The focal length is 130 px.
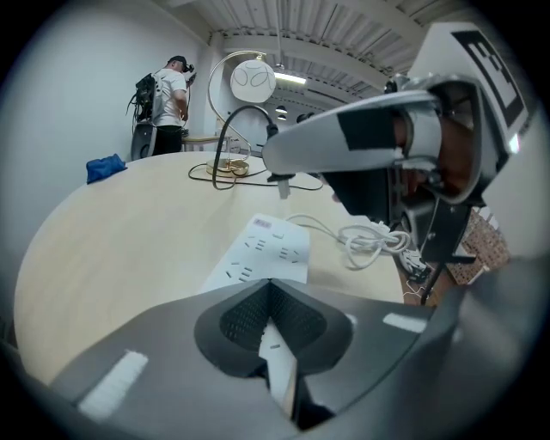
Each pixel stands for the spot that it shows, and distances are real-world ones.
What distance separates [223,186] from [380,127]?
322 mm

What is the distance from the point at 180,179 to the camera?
301 mm

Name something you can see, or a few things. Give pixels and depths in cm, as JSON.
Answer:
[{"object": "white power strip", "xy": [263, 253], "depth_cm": 13.1}]

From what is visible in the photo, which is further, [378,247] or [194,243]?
[378,247]

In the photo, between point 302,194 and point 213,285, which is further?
point 302,194

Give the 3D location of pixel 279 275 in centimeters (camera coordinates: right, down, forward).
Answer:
(0.7, 5.3, 11.2)

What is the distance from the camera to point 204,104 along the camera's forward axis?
1625mm

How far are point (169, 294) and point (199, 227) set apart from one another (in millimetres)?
103

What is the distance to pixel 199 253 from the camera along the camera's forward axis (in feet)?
0.47

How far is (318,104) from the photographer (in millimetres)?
3188

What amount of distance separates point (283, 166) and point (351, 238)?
6.33 inches

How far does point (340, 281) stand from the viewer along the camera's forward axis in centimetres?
14.7

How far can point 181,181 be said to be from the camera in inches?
11.39

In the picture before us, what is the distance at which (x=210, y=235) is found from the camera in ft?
0.56

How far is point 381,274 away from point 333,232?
0.369ft

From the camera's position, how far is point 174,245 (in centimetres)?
14.2

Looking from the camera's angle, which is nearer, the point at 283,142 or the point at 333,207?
the point at 283,142

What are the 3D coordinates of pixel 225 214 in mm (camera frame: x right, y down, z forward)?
(-81, -6, 217)
